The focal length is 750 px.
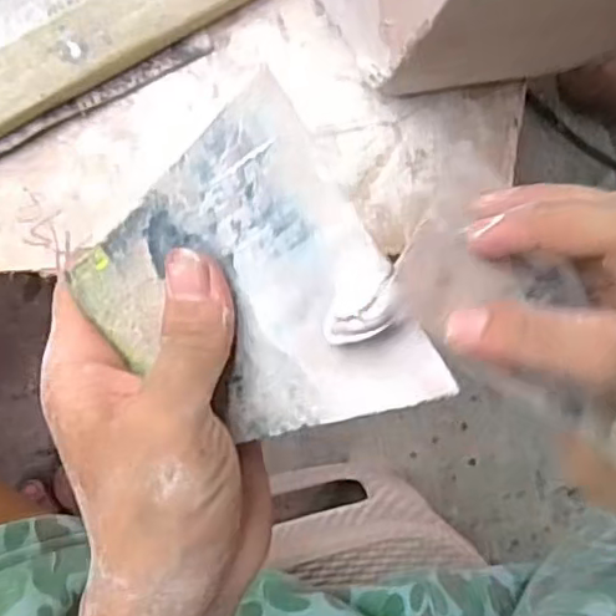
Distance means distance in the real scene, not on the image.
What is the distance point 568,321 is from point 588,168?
53.8cm

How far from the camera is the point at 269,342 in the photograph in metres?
0.253

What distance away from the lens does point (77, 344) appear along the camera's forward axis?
25.3 cm

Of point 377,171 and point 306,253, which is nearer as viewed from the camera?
point 306,253

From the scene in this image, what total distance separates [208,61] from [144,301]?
0.185 m

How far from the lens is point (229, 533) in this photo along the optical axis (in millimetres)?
241

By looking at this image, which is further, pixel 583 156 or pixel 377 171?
pixel 583 156

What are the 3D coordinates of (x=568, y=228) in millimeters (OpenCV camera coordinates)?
(84, -26, 249)

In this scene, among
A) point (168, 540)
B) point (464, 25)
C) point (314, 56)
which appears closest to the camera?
point (168, 540)

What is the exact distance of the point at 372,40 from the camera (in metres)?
0.355

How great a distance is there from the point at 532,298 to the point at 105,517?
167mm

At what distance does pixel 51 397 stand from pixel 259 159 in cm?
10.6

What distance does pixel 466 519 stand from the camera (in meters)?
0.669

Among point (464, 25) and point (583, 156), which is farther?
point (583, 156)

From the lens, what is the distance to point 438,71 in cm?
35.4

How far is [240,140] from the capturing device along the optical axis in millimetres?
240

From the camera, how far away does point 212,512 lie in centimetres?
23.2

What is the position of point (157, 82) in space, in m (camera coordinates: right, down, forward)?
(-0.079, -0.119, 0.386)

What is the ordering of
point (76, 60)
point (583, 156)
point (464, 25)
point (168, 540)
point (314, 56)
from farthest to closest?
point (583, 156) > point (314, 56) > point (76, 60) > point (464, 25) > point (168, 540)

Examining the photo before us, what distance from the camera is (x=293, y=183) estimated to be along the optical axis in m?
0.240

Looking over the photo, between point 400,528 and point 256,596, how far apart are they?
4.46 inches

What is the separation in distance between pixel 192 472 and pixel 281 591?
21.3cm

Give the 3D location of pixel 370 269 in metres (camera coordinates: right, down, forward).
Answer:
(0.019, -0.012, 0.233)
